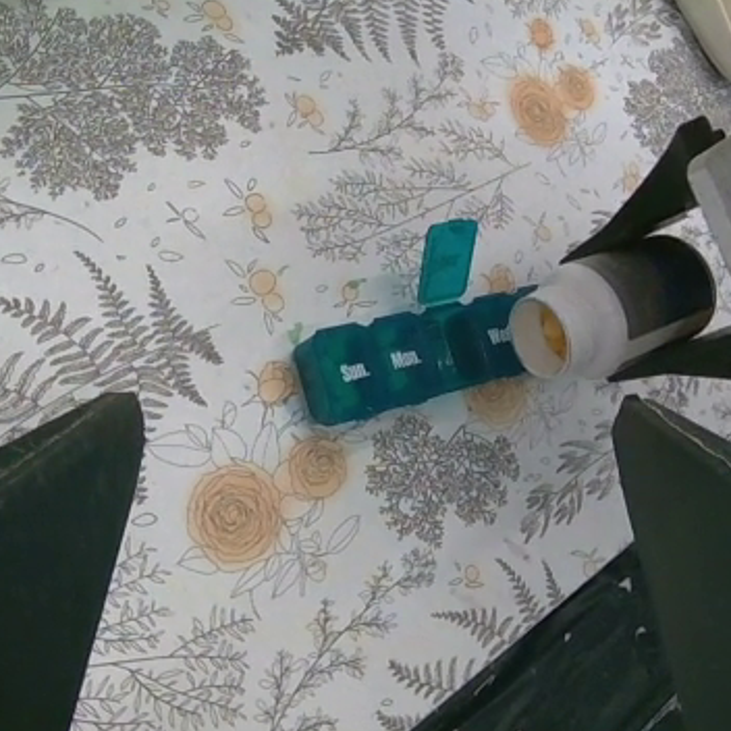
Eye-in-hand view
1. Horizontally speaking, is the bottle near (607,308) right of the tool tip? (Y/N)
Y
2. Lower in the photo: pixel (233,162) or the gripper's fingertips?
the gripper's fingertips
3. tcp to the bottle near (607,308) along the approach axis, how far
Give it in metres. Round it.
0.13 metres
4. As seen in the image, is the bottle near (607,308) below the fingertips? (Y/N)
N
